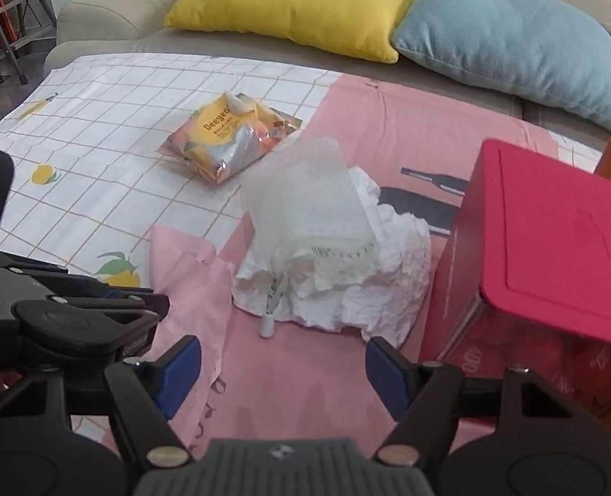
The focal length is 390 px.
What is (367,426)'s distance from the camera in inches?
8.46

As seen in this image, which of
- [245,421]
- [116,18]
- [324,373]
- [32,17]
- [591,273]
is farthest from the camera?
[32,17]

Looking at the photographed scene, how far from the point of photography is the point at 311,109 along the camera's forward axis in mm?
436

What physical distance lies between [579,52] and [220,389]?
2.057ft

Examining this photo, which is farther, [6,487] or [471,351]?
[471,351]

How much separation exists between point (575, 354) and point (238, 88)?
462mm

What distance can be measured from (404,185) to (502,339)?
0.726ft

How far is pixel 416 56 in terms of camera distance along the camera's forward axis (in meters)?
0.497

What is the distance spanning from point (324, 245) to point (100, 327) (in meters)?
0.152

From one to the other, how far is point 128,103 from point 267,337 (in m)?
0.390

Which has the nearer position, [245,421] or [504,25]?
[245,421]

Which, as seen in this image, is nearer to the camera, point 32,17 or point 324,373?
point 324,373

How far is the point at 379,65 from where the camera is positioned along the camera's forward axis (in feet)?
1.754

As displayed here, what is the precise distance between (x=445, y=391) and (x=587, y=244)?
0.131 meters

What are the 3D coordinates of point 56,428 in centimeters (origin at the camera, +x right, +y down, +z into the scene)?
(-4.4, 3.3, 5.5)

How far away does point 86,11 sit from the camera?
692 millimetres

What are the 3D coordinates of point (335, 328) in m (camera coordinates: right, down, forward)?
(0.019, 0.052, 0.250)

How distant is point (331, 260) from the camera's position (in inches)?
10.07

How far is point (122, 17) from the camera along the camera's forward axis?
685 mm

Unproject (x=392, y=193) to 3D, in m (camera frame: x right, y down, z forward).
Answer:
(0.078, -0.049, 0.344)

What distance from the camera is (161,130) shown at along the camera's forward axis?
0.413 metres

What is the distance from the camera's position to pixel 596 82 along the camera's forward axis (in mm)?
411

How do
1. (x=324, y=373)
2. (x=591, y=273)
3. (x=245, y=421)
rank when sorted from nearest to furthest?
(x=591, y=273)
(x=245, y=421)
(x=324, y=373)
